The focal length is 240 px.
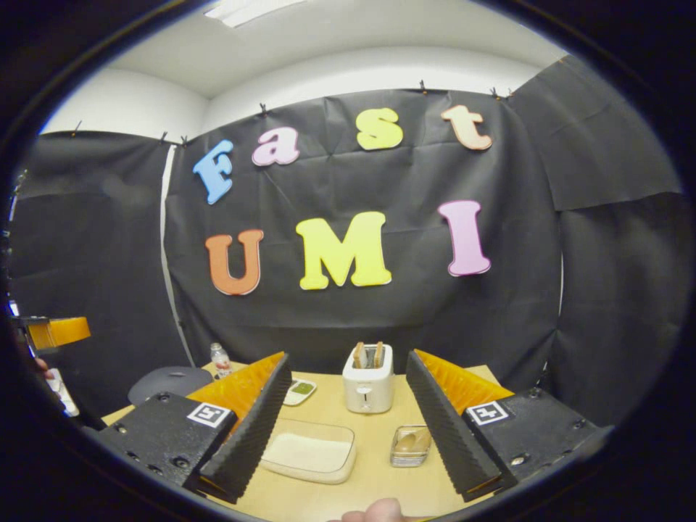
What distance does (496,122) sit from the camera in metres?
0.77

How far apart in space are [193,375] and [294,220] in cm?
74.6

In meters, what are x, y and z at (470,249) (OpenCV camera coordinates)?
(0.460, -0.053, 0.791)

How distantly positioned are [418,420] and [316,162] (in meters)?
1.11

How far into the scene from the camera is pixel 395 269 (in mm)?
855

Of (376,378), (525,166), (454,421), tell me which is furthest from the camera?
(525,166)

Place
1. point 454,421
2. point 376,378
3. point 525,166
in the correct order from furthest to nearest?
point 525,166 → point 376,378 → point 454,421

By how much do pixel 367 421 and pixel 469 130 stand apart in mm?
1317

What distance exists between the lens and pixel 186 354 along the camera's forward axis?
94.1 centimetres

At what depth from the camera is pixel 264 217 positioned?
3.098 ft

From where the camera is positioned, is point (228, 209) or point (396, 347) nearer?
point (396, 347)

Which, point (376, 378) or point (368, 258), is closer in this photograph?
point (376, 378)

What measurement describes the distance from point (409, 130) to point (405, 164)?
21.8 centimetres

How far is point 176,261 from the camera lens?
0.93 meters

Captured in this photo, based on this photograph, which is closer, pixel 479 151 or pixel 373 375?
pixel 373 375

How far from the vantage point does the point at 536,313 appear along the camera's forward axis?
0.72 m

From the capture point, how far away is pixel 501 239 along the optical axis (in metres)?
0.78

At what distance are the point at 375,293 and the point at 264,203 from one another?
0.63 metres

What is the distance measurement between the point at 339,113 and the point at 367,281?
2.951 ft

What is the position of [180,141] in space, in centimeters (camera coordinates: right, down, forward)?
(-106.1, -87.8, 100.3)

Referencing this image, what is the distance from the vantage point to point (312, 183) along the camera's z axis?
92.4 centimetres

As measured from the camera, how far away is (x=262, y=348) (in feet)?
2.97

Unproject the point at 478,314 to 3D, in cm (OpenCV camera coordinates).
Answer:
(50.5, 23.1, 78.1)
